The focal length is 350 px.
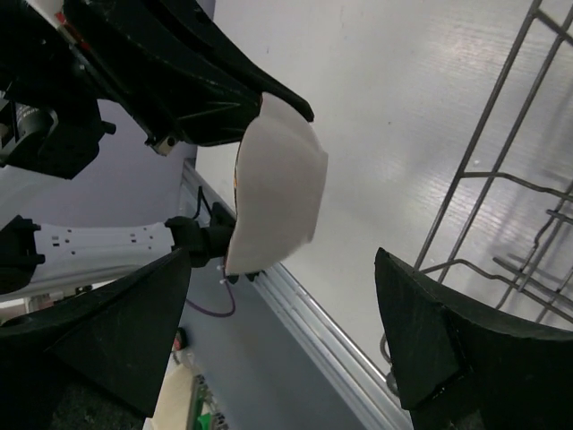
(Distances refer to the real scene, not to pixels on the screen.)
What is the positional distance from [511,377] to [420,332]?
4.0cm

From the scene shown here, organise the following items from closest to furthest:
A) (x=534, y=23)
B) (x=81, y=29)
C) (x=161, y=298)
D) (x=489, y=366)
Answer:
(x=489, y=366) < (x=161, y=298) < (x=81, y=29) < (x=534, y=23)

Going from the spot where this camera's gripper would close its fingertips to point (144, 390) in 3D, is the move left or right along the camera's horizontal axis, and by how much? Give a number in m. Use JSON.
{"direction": "left", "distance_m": 0.039}

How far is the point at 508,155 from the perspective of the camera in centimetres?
30.1

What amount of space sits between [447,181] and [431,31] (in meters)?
0.148

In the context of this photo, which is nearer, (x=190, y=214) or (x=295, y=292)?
(x=295, y=292)

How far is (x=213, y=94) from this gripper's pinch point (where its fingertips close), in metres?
0.109

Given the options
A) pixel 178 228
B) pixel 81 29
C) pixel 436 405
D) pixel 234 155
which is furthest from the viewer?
pixel 234 155

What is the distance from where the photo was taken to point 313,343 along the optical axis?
54.4 centimetres

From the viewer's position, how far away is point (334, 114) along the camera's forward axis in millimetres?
462

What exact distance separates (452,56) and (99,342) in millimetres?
365

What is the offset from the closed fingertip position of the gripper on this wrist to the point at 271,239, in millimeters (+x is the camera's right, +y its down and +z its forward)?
(-5, -6, 18)

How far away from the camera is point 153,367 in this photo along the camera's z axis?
110 millimetres

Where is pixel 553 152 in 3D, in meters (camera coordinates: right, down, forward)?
(0.206, -0.048, 0.275)

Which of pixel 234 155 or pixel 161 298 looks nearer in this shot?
pixel 161 298

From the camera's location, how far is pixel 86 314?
79mm

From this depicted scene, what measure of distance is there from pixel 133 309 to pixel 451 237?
0.324 m

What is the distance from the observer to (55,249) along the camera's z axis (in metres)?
0.474

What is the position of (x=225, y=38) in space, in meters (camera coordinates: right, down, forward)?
(-0.038, -0.098, 0.196)

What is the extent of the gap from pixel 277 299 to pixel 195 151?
469 millimetres

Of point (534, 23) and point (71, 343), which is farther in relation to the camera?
point (534, 23)

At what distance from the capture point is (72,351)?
0.071 m

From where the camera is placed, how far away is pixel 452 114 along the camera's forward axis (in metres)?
0.337

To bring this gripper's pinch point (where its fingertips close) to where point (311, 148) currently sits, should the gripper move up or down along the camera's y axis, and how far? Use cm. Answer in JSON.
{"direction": "up", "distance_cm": 5.1}

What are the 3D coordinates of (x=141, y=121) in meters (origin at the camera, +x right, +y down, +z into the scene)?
(-0.096, -0.058, 0.221)

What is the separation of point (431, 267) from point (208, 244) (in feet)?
1.356

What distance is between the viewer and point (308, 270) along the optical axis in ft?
1.774
